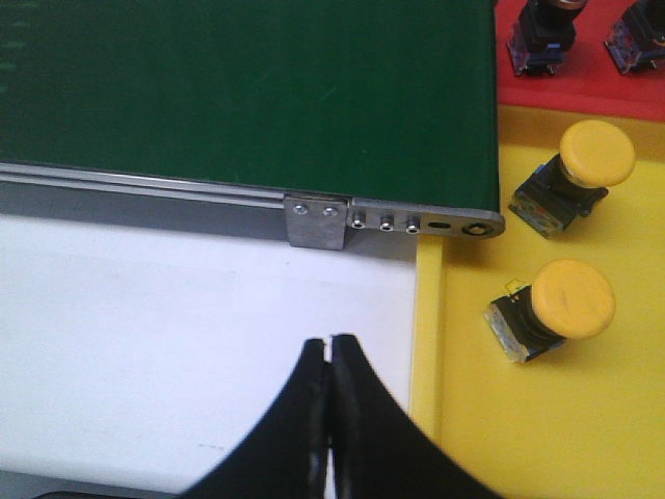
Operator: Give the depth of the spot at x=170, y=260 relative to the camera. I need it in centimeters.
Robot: Approx. 31.7 cm
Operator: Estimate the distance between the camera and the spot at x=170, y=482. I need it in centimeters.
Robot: Approx. 27.1 cm
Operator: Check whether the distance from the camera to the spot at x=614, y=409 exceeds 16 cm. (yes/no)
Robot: Yes
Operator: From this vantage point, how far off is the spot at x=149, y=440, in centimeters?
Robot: Approx. 27.9 cm
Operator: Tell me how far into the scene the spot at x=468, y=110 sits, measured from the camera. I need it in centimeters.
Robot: Approx. 28.0 cm
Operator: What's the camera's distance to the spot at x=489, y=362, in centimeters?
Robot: Approx. 29.9 cm
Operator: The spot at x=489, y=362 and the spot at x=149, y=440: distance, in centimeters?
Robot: Approx. 19.5 cm
